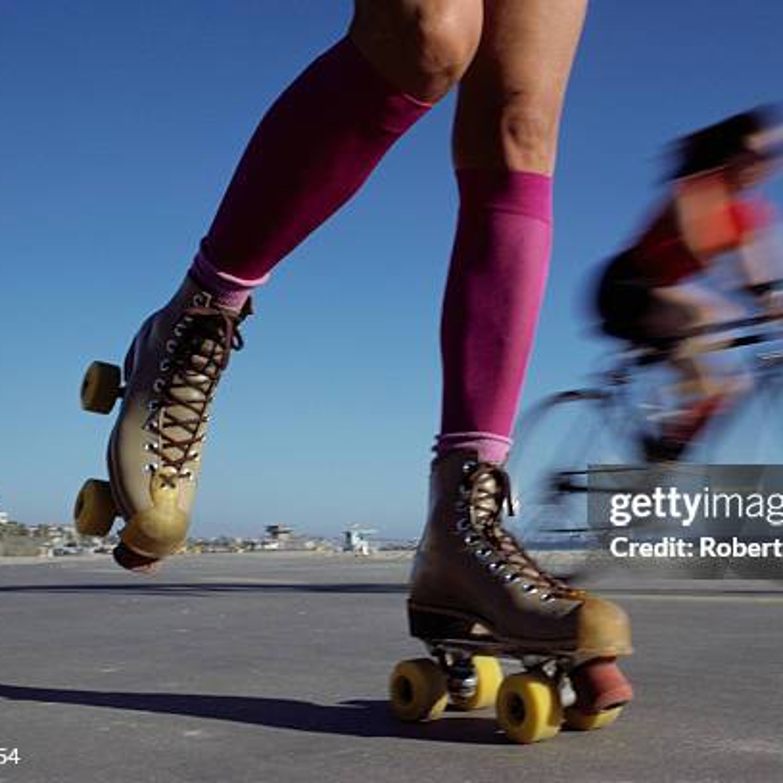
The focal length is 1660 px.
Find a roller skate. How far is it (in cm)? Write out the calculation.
Position in the image: (501, 620)
Edges: (432, 467), (574, 728)
Span in pixels = sqrt((574 - 432)^2 + (728 - 467)^2) = 297 px
True span ≈ 29.7 cm
Depth = focal length * true span / span in pixels = 1660 * 29.7 / 297 = 166.0 cm
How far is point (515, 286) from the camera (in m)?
1.786
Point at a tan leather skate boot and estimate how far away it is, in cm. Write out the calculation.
Position in the image: (156, 427)
Edges: (121, 565), (194, 281)
Span in pixels = sqrt((194 - 121)^2 + (565 - 281)^2) = 293 px
True span ≈ 29.6 cm
Depth = focal length * true span / span in pixels = 1660 * 29.6 / 293 = 167.7 cm
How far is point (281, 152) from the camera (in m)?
1.677
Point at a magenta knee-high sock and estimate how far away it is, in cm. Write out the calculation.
Position in the image: (494, 308)
Edges: (478, 453), (509, 173)
Span in pixels = sqrt((509 - 478)^2 + (453 - 173)^2) = 282 px
True span ≈ 30.3 cm
Depth = focal length * true span / span in pixels = 1660 * 30.3 / 282 = 178.4 cm
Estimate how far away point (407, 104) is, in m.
1.643
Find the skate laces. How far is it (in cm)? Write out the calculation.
Position in the image: (189, 384)
Edges: (164, 484), (208, 298)
Span in pixels = sqrt((208 - 164)^2 + (484 - 298)^2) = 191 px
True span ≈ 19.4 cm
Depth = focal length * true span / span in pixels = 1660 * 19.4 / 191 = 168.6 cm
